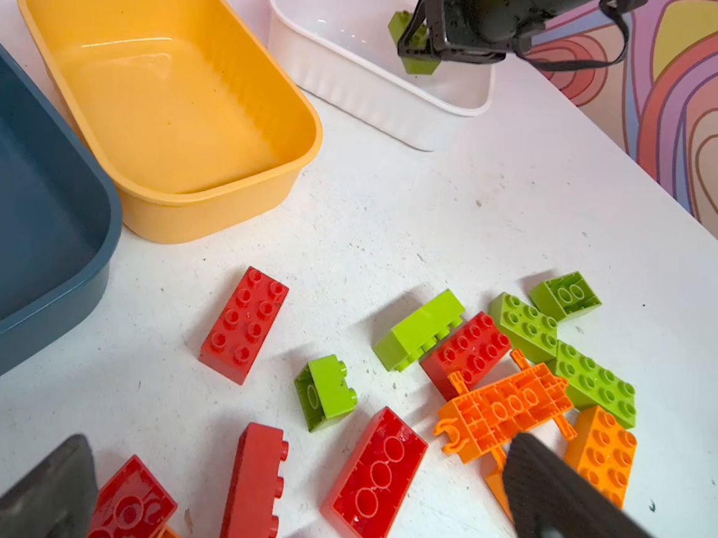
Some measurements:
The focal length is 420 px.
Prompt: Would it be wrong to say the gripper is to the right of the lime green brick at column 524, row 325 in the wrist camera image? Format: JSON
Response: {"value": "yes"}

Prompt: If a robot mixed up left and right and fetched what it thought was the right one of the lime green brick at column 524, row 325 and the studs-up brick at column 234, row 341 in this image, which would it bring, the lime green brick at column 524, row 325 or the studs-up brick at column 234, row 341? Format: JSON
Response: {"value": "the studs-up brick"}

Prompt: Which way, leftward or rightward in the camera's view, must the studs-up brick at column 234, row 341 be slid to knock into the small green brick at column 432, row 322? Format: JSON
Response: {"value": "rightward"}

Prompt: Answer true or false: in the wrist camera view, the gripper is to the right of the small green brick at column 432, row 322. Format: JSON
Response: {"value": "false"}

